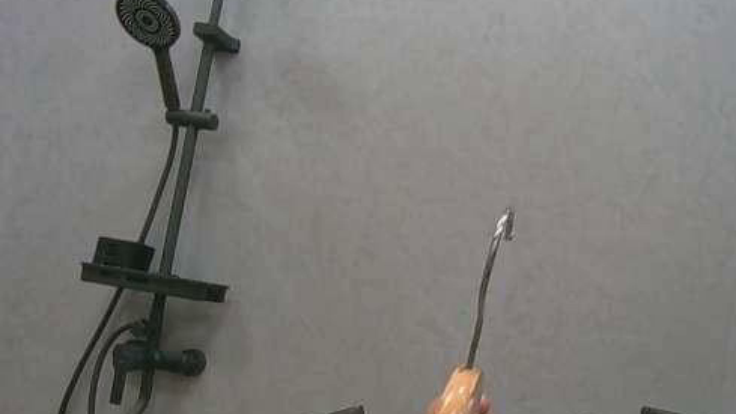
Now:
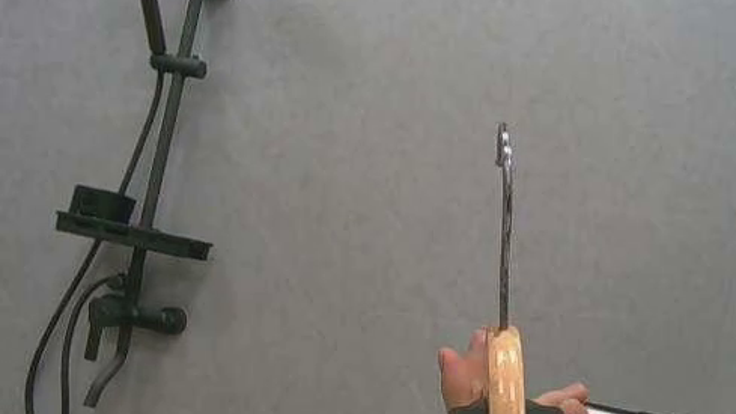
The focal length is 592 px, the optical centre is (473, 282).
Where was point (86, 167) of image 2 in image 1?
[108, 219]
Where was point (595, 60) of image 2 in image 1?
[587, 92]
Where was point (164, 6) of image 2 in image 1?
[177, 66]
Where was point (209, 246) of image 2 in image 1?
[226, 288]
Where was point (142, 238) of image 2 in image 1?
[161, 285]
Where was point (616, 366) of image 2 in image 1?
[624, 387]
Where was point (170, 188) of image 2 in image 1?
[187, 235]
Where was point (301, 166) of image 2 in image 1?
[311, 207]
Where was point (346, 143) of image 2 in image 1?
[353, 184]
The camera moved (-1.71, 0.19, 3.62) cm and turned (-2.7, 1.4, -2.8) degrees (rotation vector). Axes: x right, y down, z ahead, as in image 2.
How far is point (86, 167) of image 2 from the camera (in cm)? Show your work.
Match in image 1: (108, 219)
Lens distortion: small
With the camera's turn undone = (108, 219) rotated by (2.7, -1.4, 2.8) degrees = (89, 171)
Disparity in y = 171 - 167 = 4 px, too small to triangulate
Depth by eye ~ 130.2 cm
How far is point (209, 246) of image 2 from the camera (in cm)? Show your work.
Match in image 1: (226, 288)
Lens distortion: small
With the camera's turn undone = (226, 288) rotated by (2.7, -1.4, 2.8) degrees = (209, 247)
Disparity in y = 247 - 246 = 1 px, too small to triangulate
Depth by eye ~ 123.9 cm
